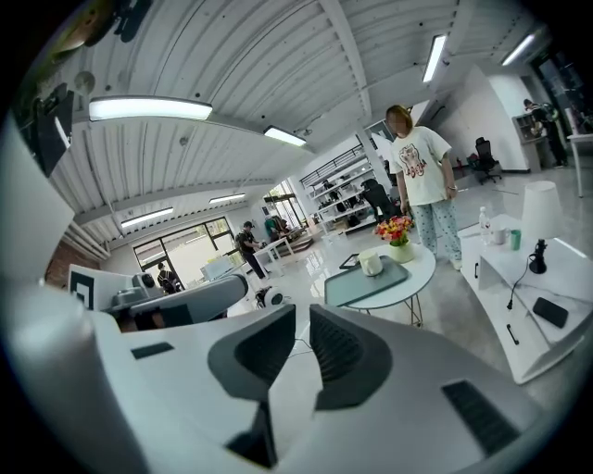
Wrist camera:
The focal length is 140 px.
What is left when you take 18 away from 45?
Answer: Taking 18 away from 45 leaves 27.
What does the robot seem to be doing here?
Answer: Possibly handling items on the round table
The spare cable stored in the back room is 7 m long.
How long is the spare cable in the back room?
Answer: 7 m
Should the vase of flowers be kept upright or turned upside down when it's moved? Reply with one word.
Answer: Upright
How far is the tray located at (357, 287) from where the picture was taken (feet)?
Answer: 1.7 feet
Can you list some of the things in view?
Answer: Flowers, tray, round table, lamp, shelves, people, ceiling lights
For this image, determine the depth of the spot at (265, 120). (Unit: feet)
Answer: 6.6 feet
